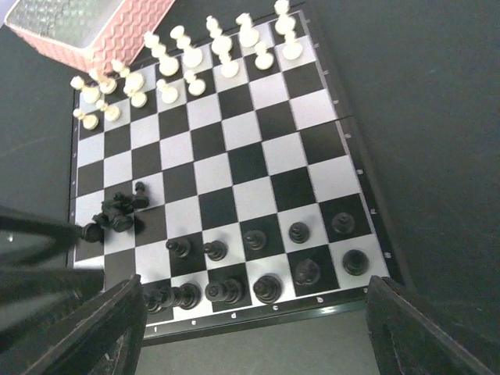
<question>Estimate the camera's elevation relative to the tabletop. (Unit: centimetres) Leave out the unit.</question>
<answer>24.4</answer>
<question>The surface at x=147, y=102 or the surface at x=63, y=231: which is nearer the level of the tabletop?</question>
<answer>surface at x=147, y=102</answer>
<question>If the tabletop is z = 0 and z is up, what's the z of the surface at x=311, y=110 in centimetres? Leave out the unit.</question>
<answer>1.6</answer>
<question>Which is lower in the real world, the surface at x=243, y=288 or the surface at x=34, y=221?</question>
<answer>surface at x=243, y=288</answer>
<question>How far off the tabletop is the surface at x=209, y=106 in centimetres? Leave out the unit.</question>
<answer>1.7</answer>
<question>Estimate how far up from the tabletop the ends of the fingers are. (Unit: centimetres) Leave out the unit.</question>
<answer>14.6</answer>
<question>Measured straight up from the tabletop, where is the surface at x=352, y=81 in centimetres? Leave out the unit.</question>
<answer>0.0</answer>
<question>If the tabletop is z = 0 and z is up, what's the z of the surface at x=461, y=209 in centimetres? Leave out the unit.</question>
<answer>0.0</answer>
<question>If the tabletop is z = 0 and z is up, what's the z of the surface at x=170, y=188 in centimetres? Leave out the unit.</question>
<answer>1.7</answer>
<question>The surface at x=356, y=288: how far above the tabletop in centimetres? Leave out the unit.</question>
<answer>1.6</answer>
